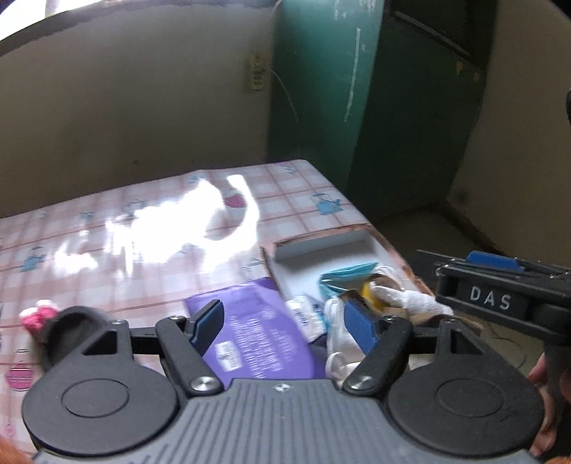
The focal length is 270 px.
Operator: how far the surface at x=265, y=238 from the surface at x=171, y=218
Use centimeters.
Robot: 16.0 centimeters
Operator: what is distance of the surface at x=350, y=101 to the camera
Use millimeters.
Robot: 635 millimeters
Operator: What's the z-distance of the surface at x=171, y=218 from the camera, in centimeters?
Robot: 40.7 centimeters
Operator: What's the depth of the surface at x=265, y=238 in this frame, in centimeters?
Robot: 40.0 centimeters
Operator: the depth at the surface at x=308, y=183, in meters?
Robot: 0.522 meters
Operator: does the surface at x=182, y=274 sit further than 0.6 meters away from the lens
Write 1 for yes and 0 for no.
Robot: 0
